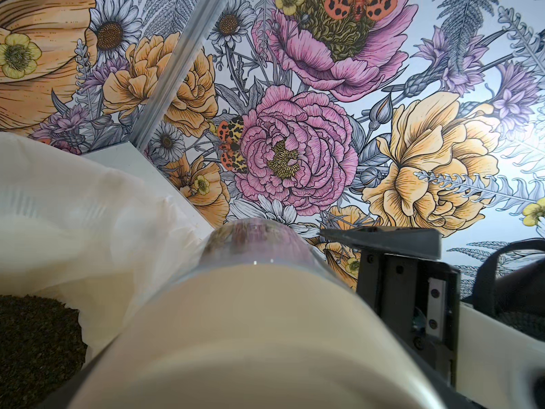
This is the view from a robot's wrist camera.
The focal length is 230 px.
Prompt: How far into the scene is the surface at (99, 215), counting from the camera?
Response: 26.9 cm

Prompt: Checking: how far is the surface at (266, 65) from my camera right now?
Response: 55.8 cm

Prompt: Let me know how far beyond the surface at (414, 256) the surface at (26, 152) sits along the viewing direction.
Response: 2.9 cm

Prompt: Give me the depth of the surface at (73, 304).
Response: 34.9 cm

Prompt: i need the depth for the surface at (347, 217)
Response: 68.0 cm

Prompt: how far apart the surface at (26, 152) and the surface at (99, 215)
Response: 9.2 cm

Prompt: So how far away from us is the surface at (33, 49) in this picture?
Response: 30.7 cm

